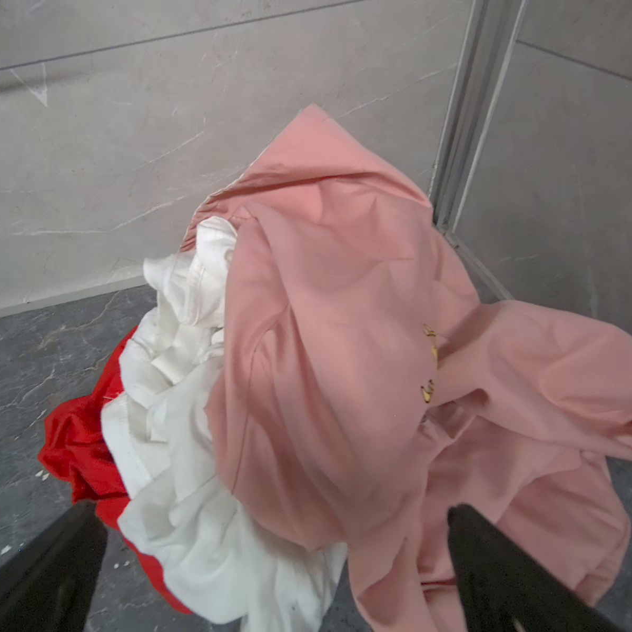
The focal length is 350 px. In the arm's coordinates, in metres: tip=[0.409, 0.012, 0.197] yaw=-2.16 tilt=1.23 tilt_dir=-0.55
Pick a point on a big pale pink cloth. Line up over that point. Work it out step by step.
Big pale pink cloth: at (337, 328)
Spot straight below the gripper: (297, 599)
Offset right in the image ≈ 0.031 m
Offset up in the image ≈ 0.098 m
Image right, in the arm's axes = (cos(yaw), sin(yaw)) = (cos(-2.16), sin(-2.16)) = (-0.556, -0.831)
Image up, in the arm's axes = (-sin(yaw), cos(yaw)) = (0.831, -0.556)
Move = offset right × image right + offset up × image up = 0.031 × (-0.556, -0.831) + 0.098 × (0.831, -0.556) = (0.064, -0.080) m
New position = tip + move = (0.409, 0.012) + (0.064, -0.080) = (0.473, -0.068) m
Length of the move = √(0.064² + (-0.080)²) = 0.102 m
Lined up already (within 0.02 m)? 0.102 ≥ 0.02, so no
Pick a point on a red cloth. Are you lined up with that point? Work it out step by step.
Red cloth: at (75, 443)
Spot straight below the gripper: (297, 599)
Offset right in the image ≈ -0.157 m
Offset up in the image ≈ 0.087 m
Image right, in the arm's axes = (cos(yaw), sin(yaw)) = (cos(-2.16), sin(-2.16)) = (-0.556, -0.831)
Image up, in the arm's axes = (-sin(yaw), cos(yaw)) = (0.831, -0.556)
Move = offset right × image right + offset up × image up = -0.157 × (-0.556, -0.831) + 0.087 × (0.831, -0.556) = (0.160, 0.082) m
New position = tip + move = (0.409, 0.012) + (0.160, 0.082) = (0.569, 0.094) m
Length of the move = √(0.160² + 0.082²) = 0.180 m
Lined up (within 0.02 m)? 0.180 ≥ 0.02, so no
